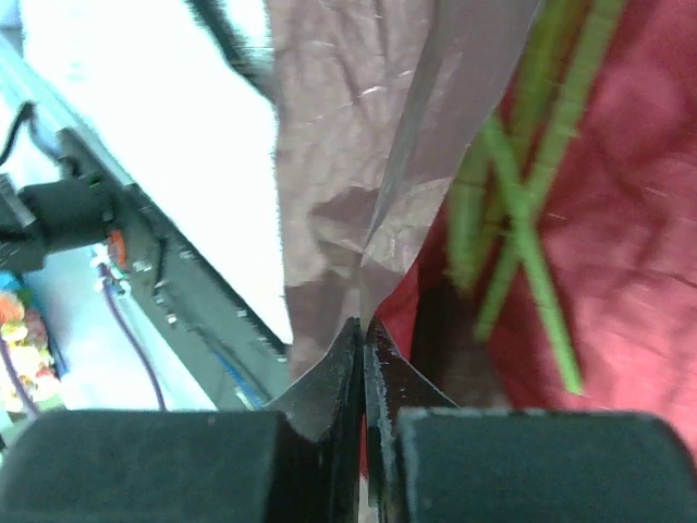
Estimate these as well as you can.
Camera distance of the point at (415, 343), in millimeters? 242
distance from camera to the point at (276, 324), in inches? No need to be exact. 13
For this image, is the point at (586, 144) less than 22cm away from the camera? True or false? true
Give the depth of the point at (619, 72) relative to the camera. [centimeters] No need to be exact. 15
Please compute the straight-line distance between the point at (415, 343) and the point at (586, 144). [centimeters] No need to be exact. 13
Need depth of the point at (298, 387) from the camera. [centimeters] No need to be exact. 9
